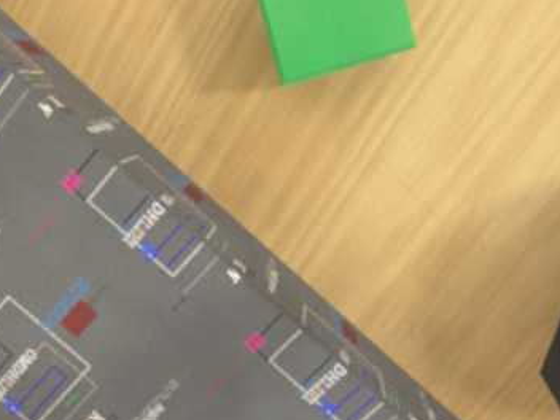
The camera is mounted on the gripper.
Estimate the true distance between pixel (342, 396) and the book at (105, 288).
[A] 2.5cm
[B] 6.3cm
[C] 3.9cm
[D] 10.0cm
[B]
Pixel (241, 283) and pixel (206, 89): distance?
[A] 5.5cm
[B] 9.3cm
[A]
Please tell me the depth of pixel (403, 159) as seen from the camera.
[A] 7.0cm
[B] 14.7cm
[B]
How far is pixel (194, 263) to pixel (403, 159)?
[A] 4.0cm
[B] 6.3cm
[B]
